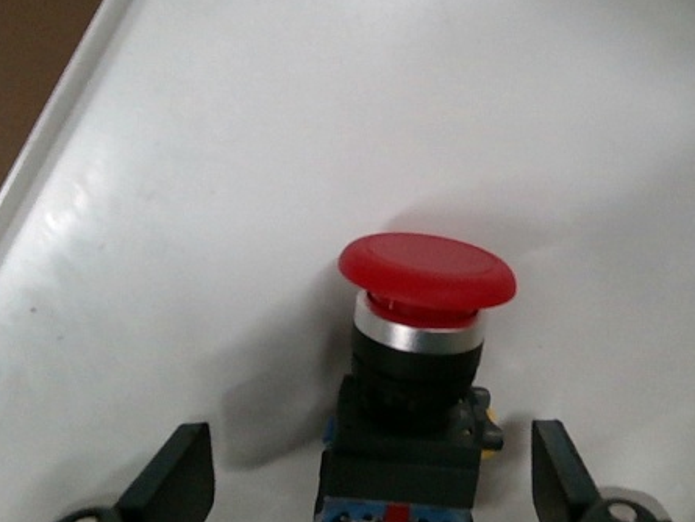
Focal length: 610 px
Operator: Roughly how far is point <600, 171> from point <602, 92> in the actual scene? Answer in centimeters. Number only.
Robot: 1.9
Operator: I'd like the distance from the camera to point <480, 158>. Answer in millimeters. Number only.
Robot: 144
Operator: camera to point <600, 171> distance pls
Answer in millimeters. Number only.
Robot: 143
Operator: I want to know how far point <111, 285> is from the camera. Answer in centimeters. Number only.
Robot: 15.8
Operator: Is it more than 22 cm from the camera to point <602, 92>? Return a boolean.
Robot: false
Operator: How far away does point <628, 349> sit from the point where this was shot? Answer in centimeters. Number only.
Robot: 15.4
